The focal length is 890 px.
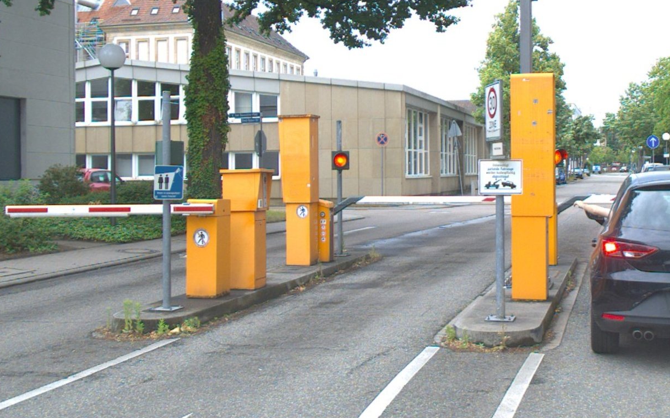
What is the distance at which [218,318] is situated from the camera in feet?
30.0

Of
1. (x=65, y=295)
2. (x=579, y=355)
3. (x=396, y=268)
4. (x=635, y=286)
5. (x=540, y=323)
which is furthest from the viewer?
(x=396, y=268)

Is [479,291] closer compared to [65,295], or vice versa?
[479,291]

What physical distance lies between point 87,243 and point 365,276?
309 inches

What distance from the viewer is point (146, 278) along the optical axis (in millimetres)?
13258

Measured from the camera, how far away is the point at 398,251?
52.4 ft

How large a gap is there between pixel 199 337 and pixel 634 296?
12.8 feet

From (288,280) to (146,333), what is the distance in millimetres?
3019

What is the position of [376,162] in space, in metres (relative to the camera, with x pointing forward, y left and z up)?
(39.11, -1.86, 1.95)

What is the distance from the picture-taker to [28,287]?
12.7 metres

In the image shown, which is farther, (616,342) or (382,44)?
(382,44)

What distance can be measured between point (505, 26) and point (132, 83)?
2213 centimetres

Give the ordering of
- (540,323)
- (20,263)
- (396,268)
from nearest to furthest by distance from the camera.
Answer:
(540,323) → (396,268) → (20,263)

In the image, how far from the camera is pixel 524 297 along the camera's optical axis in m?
9.06

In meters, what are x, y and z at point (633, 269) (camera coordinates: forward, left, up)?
(6.48, -2.22, -0.43)

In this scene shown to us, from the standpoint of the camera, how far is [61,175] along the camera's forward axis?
23425 mm

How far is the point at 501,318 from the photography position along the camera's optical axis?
24.5 ft

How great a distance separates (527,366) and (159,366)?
9.46 ft

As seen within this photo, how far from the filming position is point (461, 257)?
570 inches

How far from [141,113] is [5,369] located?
3843 centimetres

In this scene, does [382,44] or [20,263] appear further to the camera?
[382,44]

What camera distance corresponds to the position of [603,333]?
689 cm

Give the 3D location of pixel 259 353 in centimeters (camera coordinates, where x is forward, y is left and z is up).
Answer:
(755, 62, -114)
